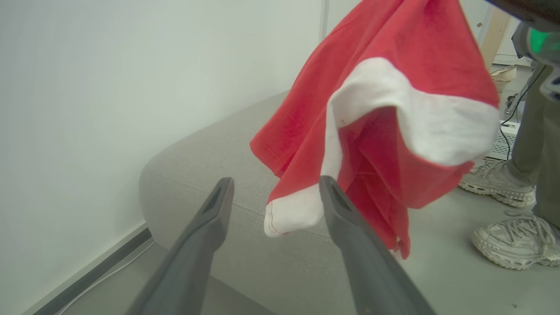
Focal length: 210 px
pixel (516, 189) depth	719 mm.
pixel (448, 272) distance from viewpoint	561 mm.
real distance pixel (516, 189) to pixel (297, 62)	1160 mm.
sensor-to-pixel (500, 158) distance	961 mm.
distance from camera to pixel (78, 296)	558 mm.
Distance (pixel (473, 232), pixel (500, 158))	623 mm.
